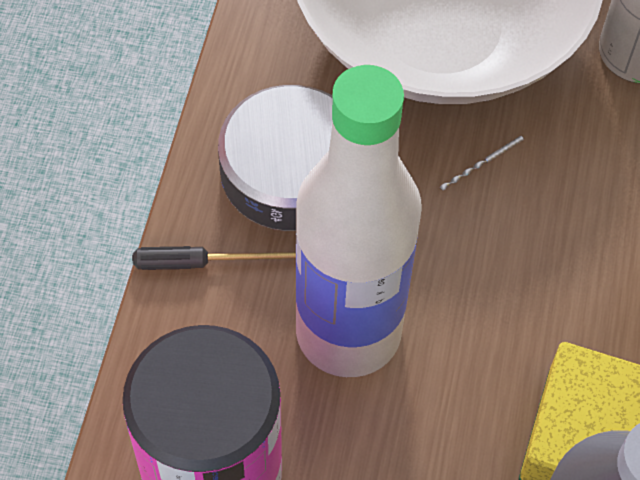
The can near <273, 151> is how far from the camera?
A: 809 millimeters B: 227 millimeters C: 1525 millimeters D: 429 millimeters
A
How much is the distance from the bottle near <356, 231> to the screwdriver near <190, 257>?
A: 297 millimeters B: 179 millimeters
B
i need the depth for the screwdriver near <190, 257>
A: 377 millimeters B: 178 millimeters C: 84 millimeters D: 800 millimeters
D
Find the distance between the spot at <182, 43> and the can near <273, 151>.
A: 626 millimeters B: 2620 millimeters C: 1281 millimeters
C
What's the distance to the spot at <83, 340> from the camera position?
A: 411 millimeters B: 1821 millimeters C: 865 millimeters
B
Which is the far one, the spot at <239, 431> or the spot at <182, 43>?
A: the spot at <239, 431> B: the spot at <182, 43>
B
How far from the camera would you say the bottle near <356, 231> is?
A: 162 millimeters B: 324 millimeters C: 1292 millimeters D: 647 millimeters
D
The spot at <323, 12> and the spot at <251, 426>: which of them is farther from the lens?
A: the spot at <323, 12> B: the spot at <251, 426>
A
